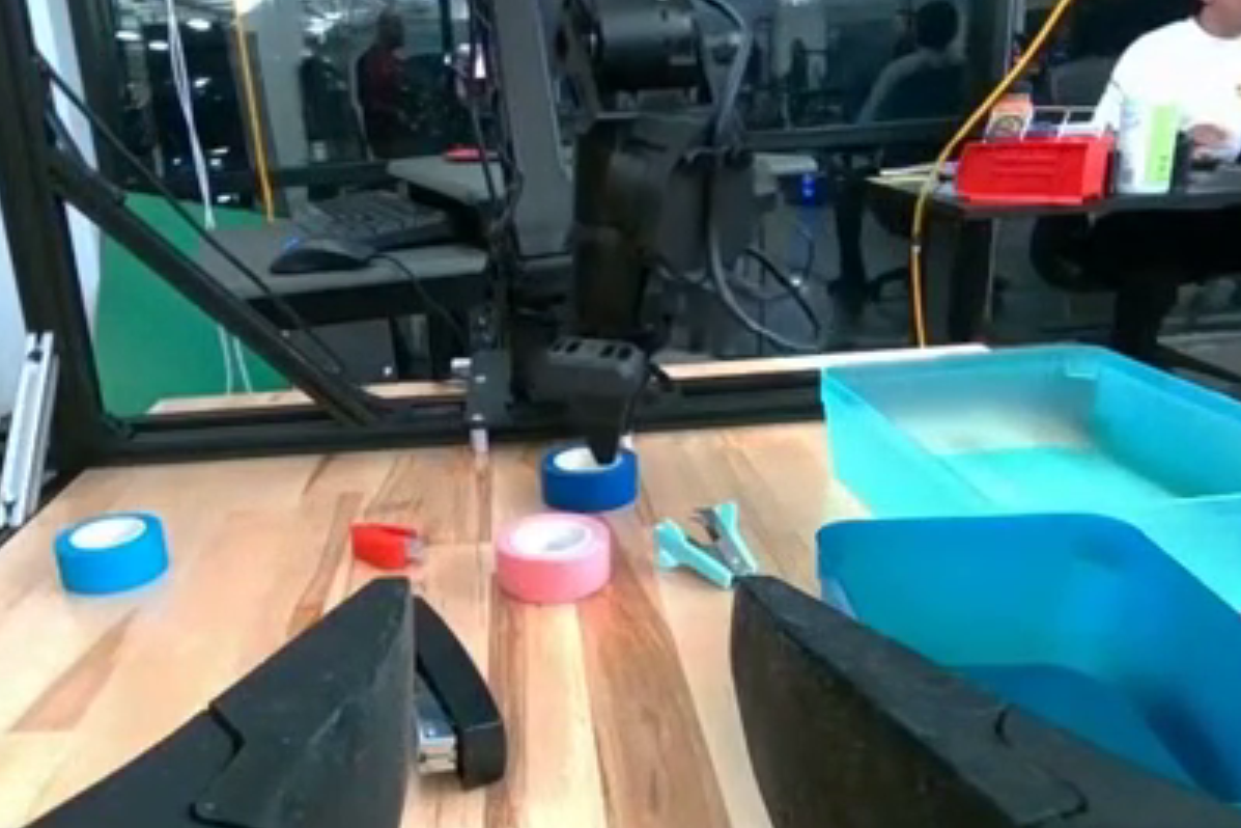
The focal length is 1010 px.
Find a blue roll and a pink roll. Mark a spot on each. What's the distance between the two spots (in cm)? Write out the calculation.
Blue roll: pixel (110, 549), depth ≈ 56.1 cm
Pink roll: pixel (552, 549), depth ≈ 54.7 cm
Gap in the image plane ≈ 24.6 cm
Depth gap = 56.1 - 54.7 = 1.4 cm
Distance = √(gap in the image plane² + depth gap²) = √(24.6² + 1.4²) = 24.6 cm
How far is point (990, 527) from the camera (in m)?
0.421
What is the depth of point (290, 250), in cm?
116.6
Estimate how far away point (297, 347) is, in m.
0.761
